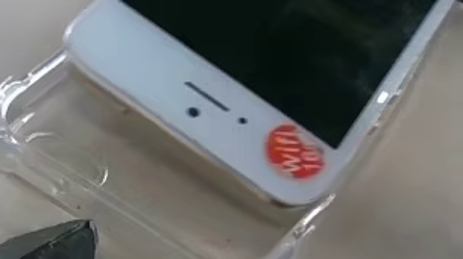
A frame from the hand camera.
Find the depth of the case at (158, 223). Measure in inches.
Estimated at 4.3 inches.
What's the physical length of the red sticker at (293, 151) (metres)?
Around 0.012 metres, longest side.
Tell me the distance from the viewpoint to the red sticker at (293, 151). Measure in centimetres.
About 11.1 centimetres.
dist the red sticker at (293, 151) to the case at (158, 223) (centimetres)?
My estimate is 2.8 centimetres.
